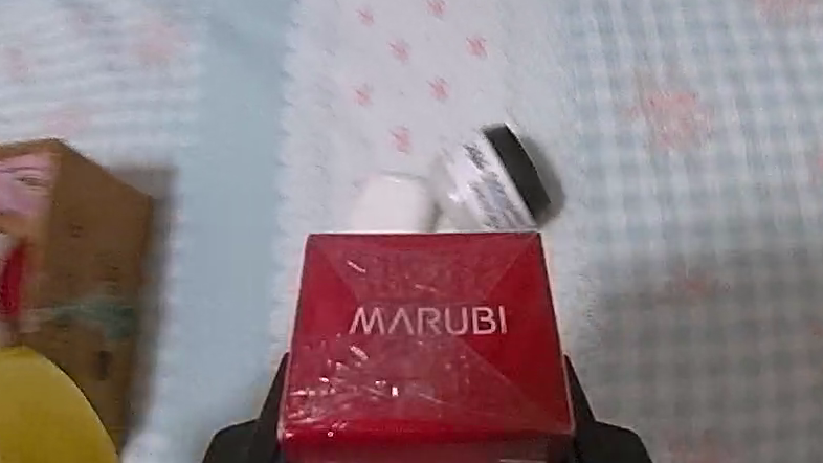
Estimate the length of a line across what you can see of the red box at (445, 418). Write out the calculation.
Actual size ~ 4.0 cm
Edges: (279, 421), (570, 416)
Apparent size = sqrt((570 - 279)**2 + (421 - 416)**2) = 291 px
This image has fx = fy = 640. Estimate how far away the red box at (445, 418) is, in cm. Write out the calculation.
Depth = focal length * actual size / apparent size = 640 * 4.0 / 291 = 8.8 cm
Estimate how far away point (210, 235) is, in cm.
38.3
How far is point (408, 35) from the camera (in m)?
0.40
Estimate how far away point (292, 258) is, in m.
0.36
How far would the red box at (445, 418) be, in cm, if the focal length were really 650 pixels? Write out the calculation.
Depth = focal length * actual size / apparent size = 650 * 4.0 / 291 = 8.9 cm
